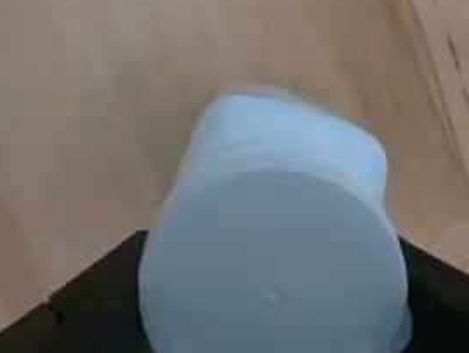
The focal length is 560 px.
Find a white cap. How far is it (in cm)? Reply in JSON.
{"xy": [275, 279], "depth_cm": 7.8}
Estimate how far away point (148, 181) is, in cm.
16.3
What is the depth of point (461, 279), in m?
0.083
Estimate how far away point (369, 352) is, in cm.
8.0
